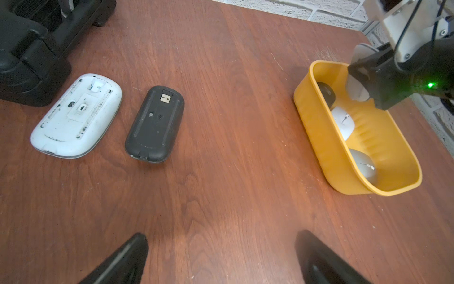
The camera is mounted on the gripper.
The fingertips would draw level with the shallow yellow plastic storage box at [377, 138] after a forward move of 0.236 m.
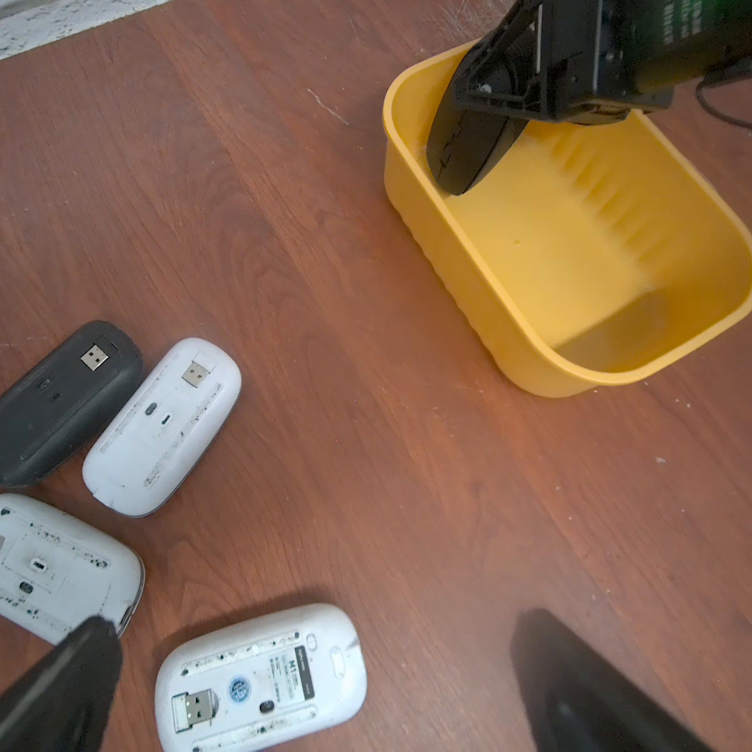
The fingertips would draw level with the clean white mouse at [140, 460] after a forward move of 0.142 m.
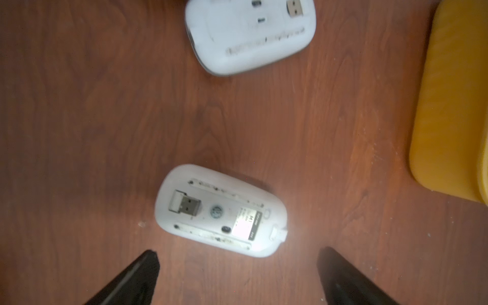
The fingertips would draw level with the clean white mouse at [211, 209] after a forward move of 0.040 m.
